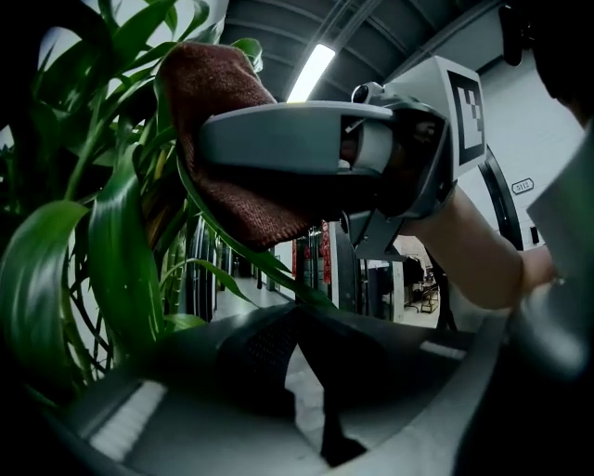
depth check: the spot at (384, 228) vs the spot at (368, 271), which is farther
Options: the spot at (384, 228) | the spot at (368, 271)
the spot at (368, 271)
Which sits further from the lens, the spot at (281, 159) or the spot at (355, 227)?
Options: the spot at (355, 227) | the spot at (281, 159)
the spot at (355, 227)
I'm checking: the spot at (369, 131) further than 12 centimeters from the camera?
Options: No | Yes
No
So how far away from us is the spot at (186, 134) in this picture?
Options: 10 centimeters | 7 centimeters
7 centimeters
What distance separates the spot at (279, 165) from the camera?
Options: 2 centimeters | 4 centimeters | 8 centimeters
8 centimeters
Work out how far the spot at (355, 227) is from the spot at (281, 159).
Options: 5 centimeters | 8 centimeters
8 centimeters
